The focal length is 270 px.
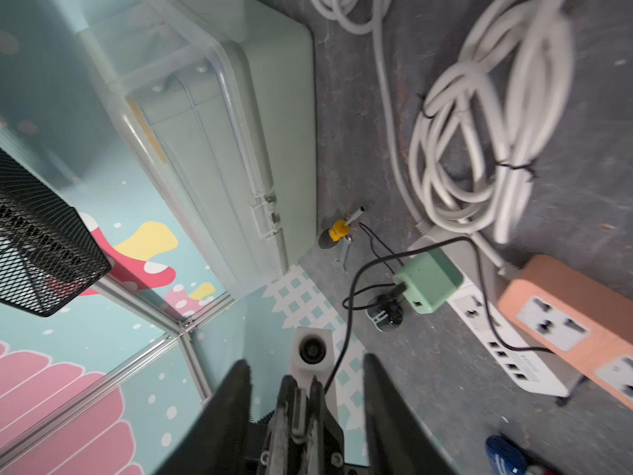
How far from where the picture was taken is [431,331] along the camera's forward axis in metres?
0.409

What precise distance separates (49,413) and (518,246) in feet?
3.679

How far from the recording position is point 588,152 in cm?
16.0

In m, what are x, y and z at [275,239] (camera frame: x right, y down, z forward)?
(-0.070, 0.002, 0.444)

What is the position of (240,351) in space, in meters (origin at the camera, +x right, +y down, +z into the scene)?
(-0.236, 0.328, 0.819)

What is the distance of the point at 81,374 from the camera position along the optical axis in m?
0.698

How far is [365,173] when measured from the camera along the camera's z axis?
0.339 meters

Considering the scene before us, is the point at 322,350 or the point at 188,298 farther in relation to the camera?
the point at 188,298

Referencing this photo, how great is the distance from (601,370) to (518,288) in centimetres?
6.4

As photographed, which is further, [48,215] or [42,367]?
[42,367]

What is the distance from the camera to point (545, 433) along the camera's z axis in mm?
318

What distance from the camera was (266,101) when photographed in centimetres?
28.3

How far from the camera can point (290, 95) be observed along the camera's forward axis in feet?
0.986

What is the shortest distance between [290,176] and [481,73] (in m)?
0.273

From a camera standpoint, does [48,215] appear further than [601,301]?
Yes

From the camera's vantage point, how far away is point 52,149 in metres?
0.361

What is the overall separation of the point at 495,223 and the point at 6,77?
528 millimetres
